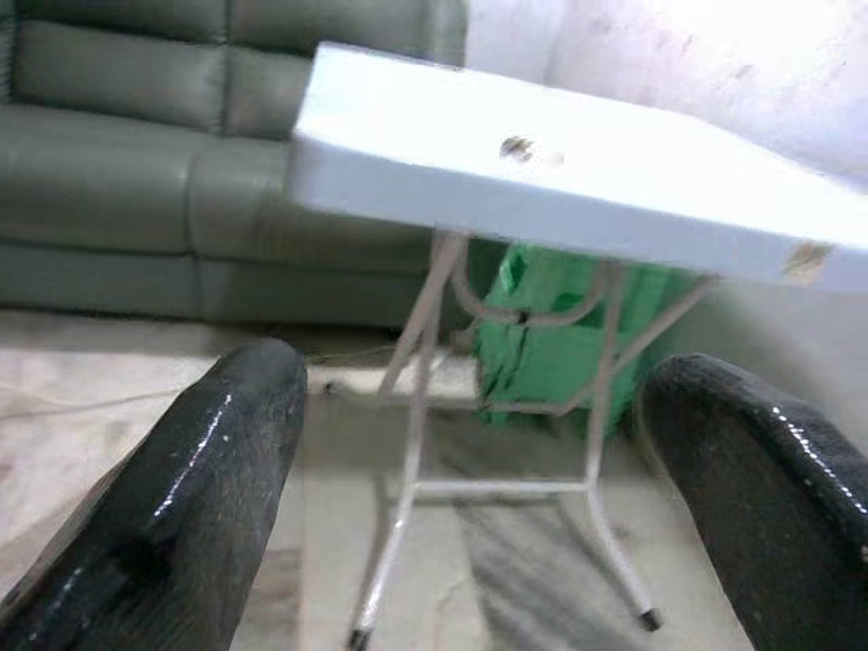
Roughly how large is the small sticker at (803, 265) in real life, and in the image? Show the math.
True size: about 3.2 cm
Edge pixels: (794, 283), (816, 243)
Apparent size = sqrt((816 - 794)^2 + (283 - 243)^2) = 46 px
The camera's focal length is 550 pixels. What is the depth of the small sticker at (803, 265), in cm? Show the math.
Distance = focal length * true size / apparent size = 550 * 3.2 / 46 = 38.3 cm
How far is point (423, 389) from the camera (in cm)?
86.9
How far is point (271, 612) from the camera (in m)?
0.82
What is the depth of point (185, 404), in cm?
7.2
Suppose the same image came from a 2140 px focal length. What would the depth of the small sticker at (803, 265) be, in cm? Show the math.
Distance = focal length * true size / apparent size = 2140 * 3.2 / 46 = 148.9 cm
